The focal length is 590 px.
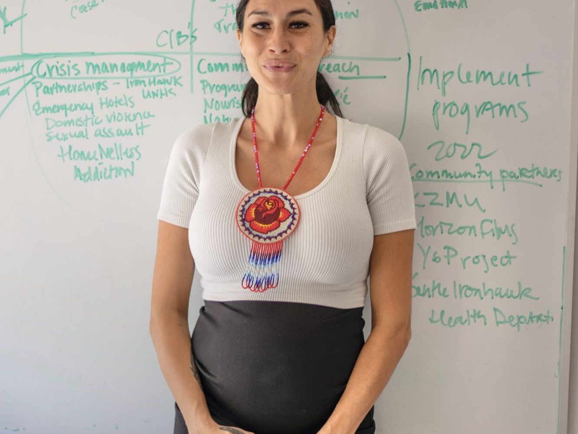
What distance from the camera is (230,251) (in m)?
1.22

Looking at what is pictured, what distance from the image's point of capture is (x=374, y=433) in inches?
58.3

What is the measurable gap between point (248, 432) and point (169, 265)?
0.40 metres

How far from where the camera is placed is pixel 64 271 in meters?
1.58

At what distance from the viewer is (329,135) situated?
1353 millimetres

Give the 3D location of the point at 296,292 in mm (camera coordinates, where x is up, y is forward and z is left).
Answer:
(-156, 1215, -16)

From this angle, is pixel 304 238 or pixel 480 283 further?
pixel 480 283

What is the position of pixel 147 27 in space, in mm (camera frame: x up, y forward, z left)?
(504, 1535, 377)

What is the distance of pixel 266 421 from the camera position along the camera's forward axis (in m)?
1.20

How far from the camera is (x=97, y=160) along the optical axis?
5.14ft

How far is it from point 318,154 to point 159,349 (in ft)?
1.84

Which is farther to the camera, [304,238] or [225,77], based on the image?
[225,77]

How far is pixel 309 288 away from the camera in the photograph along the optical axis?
1220 millimetres

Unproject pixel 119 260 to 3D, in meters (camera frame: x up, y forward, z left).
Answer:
(-0.12, 1.57, 0.46)

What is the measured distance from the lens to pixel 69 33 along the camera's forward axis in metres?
1.55

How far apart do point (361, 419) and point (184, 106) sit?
89 centimetres

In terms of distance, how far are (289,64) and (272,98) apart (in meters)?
0.10

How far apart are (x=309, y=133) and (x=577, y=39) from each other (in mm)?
720

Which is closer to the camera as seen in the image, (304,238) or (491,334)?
(304,238)

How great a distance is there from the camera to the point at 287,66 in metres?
1.27

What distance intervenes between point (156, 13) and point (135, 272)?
2.28 ft
